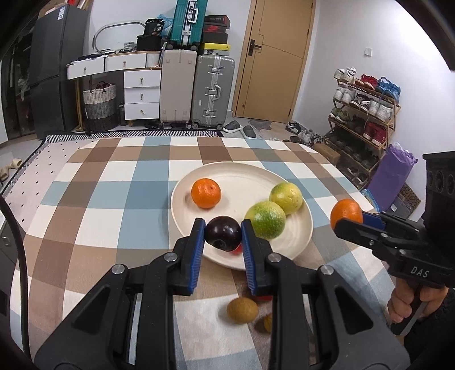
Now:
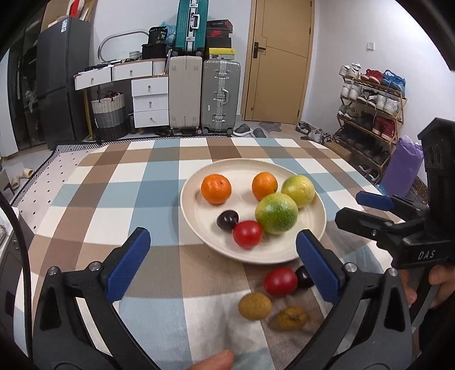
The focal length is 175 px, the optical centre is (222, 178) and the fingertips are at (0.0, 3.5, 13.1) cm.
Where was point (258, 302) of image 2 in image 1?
[245, 306]
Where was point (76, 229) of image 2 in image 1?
[67, 230]
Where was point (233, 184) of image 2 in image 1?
[223, 188]
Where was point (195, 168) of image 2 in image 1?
[185, 170]
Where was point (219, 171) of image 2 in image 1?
[209, 174]
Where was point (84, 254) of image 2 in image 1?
[76, 257]
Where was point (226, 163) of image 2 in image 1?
[217, 166]
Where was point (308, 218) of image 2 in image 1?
[295, 225]
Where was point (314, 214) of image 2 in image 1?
[301, 221]
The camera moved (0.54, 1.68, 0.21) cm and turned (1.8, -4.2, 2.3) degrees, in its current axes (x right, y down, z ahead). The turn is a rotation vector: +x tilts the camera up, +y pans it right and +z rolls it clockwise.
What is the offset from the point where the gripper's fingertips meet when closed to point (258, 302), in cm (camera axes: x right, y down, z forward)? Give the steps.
In image 1: (245, 306)
Lens distortion: too large to triangulate
Estimated depth ≈ 13.6 cm
Right of the camera ≈ 3.4 cm
Down from the camera ≈ 12.0 cm
From the fingertips = (right, down, depth) − fingertips = (3.4, 12.0, 13.6) − (0.0, 3.5, 13.1) = (3.4, 8.5, 0.5) cm
Between the fingers? no
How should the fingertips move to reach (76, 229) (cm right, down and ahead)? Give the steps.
In image 1: (67, 230)
Lens distortion: too large to triangulate
Estimated depth ≈ 20.2 cm
Right of the camera ≈ -23.8 cm
Down from the camera ≈ 8.3 cm
From the fingertips = (right, down, depth) − fingertips = (-23.8, 8.3, 20.2) − (0.0, 3.5, 13.1) = (-23.8, 4.8, 7.1) cm
Between the fingers? no
